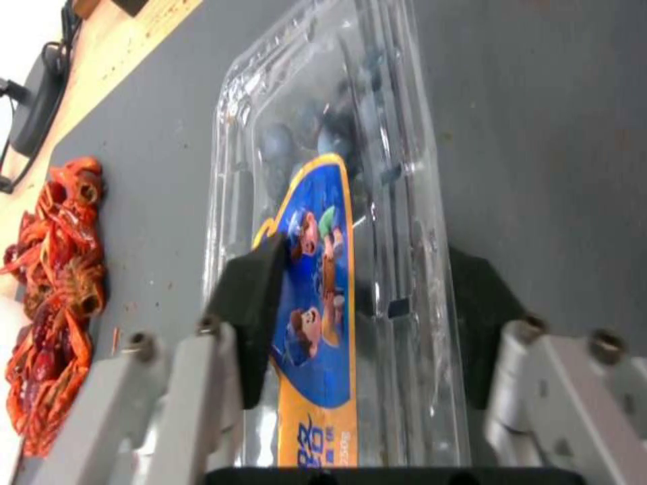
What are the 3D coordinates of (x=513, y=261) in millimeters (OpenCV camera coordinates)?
(68, 5, 119)

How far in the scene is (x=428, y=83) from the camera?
0.499 feet

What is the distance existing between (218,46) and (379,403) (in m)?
0.247

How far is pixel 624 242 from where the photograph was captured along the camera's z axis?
103 millimetres

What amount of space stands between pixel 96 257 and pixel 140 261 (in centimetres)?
6.0

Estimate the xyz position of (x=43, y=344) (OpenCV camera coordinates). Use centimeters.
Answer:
(-23.7, 6.3, 27.2)

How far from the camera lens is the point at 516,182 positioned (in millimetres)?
123

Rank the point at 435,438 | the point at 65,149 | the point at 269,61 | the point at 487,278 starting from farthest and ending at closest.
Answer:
the point at 65,149 > the point at 269,61 > the point at 435,438 > the point at 487,278

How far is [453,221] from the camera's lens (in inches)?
5.26

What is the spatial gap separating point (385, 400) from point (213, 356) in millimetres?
78

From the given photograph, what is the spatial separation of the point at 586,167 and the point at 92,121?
0.495 meters

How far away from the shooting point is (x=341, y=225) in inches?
4.61

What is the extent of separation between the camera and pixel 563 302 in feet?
0.355

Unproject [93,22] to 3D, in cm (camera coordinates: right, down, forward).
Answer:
(-36.5, -26.1, 50.7)

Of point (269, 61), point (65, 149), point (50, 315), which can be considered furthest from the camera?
point (65, 149)

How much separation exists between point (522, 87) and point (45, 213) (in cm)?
44.7

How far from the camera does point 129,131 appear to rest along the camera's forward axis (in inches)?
13.27

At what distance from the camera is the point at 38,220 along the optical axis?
353 mm

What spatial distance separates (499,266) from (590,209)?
0.101ft

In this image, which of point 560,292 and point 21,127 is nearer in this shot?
point 560,292

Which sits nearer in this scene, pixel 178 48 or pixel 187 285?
pixel 187 285

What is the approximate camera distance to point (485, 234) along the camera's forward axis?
0.413 feet

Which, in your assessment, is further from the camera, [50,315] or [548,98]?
[50,315]
